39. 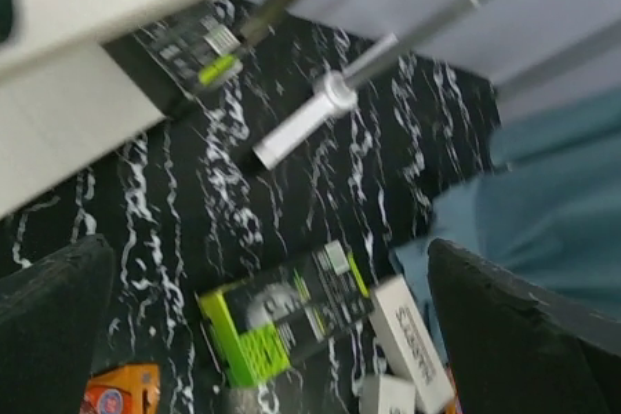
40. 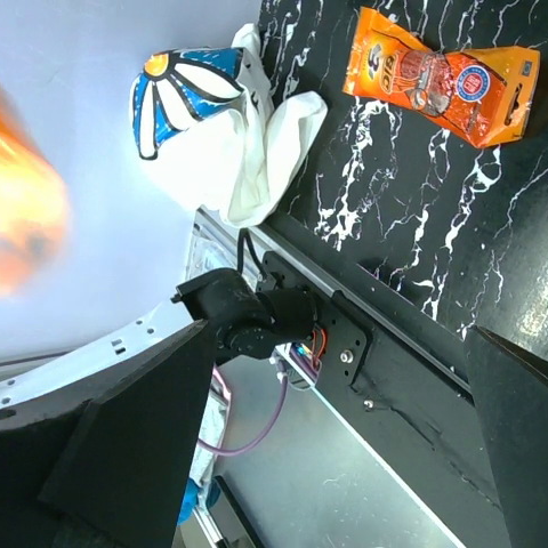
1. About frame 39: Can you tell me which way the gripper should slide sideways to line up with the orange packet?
left
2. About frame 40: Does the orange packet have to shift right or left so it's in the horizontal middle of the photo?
left
